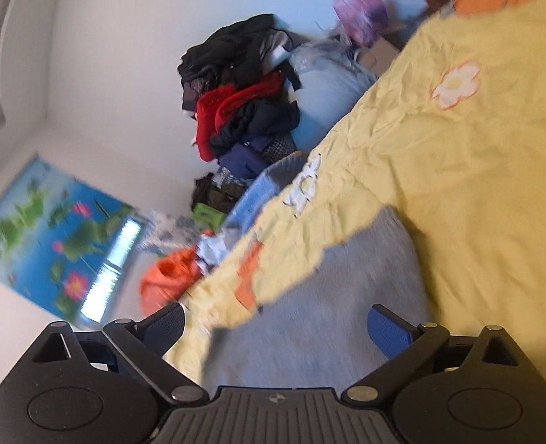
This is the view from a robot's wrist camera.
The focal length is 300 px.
the point at (231, 243)–the point at (288, 318) distance (centimetres)	53
est. distance the point at (140, 175) to the point at (321, 105) (centimetres)	204
farther from viewpoint the point at (321, 105) vs the point at (331, 297)	point at (321, 105)
viewer distance to the point at (353, 260) (centimetres)	26
viewer distance to the point at (231, 243) (centimetres)	84
proximity winner the point at (28, 182) vs the point at (288, 318)	point at (288, 318)
